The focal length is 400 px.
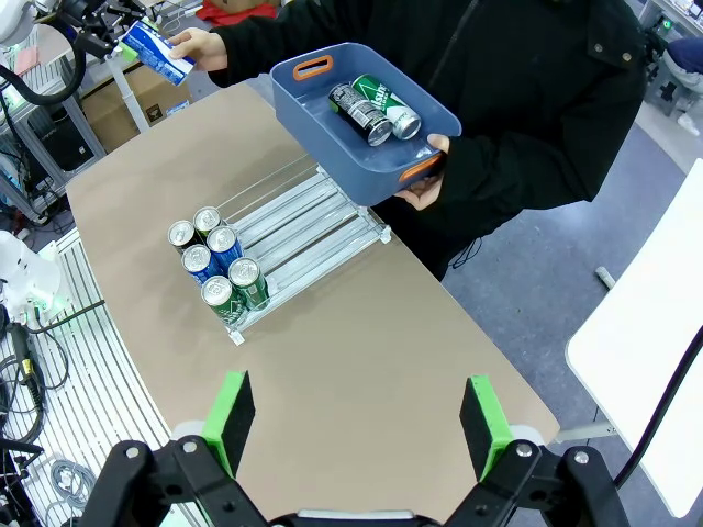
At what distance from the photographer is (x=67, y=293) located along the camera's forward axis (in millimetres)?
878

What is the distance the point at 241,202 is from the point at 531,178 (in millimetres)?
599

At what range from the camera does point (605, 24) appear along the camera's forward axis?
1.305 feet

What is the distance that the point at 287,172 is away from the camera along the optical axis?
88.4cm

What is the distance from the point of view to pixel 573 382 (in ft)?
5.276

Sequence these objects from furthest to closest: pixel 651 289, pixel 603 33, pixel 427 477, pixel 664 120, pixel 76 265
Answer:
pixel 664 120
pixel 76 265
pixel 651 289
pixel 427 477
pixel 603 33

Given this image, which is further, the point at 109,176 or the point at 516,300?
the point at 516,300

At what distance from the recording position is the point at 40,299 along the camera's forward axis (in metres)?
0.812

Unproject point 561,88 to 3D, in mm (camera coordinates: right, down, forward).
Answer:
(322, -280, 497)

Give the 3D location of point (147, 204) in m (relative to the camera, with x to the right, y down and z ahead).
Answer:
(-0.481, -0.160, 0.843)

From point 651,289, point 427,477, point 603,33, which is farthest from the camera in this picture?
point 651,289

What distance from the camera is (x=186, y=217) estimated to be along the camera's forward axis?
830 millimetres

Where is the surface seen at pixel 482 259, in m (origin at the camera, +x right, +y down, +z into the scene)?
(0.635, -0.060, 1.837)

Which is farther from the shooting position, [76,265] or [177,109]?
[177,109]

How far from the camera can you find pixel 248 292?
0.644m

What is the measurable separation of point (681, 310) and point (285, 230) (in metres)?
1.041

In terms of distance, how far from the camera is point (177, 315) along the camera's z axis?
2.421 feet

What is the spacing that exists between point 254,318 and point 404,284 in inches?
11.84

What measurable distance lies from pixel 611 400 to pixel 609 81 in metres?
0.640

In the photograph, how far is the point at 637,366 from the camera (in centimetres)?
72.7

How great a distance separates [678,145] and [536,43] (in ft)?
10.518

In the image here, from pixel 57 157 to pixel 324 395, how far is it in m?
2.126
